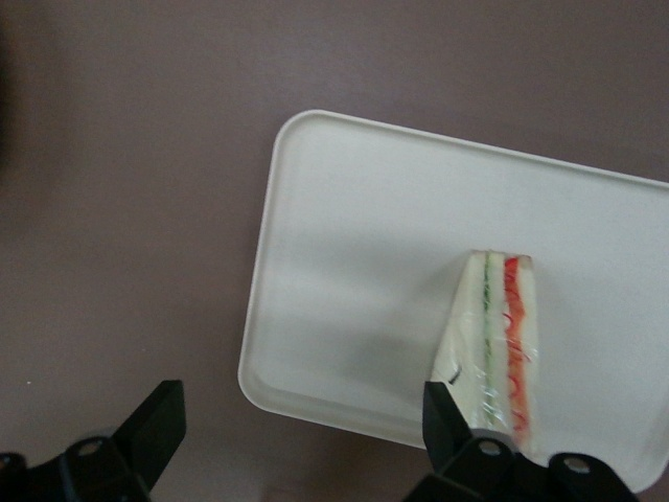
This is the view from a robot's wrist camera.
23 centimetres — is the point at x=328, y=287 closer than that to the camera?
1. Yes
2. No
2
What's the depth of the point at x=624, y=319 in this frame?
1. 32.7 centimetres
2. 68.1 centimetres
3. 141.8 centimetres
1
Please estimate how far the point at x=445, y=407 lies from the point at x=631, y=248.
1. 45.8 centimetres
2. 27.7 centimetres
2
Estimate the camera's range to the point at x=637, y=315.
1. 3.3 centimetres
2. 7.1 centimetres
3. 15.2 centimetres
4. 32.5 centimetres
4
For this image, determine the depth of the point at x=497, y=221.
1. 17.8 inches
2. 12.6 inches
2
